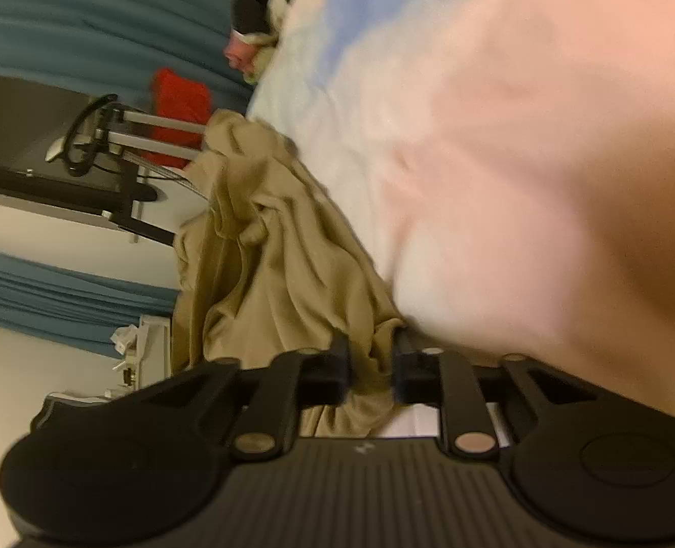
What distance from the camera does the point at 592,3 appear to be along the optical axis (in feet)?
0.28

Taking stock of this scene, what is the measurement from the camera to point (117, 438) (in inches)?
2.10

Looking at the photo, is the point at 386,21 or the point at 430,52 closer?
the point at 430,52

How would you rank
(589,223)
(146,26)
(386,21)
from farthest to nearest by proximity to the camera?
(146,26) → (386,21) → (589,223)

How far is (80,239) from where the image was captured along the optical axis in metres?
1.56

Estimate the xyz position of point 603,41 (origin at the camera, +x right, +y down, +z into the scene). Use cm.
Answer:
(8.8, -7.6, 8.4)

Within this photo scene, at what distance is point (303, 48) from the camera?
1.205ft

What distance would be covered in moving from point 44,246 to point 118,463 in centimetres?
206.6

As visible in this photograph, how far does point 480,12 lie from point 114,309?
2.03 meters

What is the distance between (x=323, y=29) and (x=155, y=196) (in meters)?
1.47

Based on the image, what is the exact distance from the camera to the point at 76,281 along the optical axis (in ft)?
5.15

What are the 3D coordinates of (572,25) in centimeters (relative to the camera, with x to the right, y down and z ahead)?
(8.4, -8.9, 9.4)

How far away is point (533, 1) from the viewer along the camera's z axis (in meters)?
0.11

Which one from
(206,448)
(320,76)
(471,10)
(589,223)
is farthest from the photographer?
(320,76)

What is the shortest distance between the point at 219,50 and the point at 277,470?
1514 mm

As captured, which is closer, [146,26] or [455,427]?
[455,427]

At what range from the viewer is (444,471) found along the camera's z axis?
0.05 m

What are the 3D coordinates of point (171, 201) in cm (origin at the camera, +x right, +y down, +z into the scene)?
(-76.8, -31.8, 158.8)

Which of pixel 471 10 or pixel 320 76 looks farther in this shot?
pixel 320 76

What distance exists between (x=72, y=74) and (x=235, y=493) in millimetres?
1612

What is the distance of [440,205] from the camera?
6.37 inches

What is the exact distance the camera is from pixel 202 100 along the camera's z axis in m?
1.01

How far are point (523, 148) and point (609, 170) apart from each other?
0.124 feet
